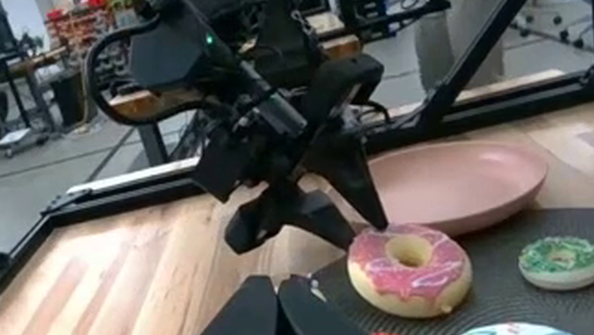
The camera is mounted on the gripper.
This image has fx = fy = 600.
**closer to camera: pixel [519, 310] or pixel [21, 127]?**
pixel [519, 310]

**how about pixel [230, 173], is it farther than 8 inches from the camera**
yes

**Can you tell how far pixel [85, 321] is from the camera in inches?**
20.5 inches

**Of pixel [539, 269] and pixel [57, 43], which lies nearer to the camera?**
pixel [539, 269]

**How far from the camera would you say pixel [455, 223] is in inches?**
19.3 inches

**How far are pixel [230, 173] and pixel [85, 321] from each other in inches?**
8.5 inches

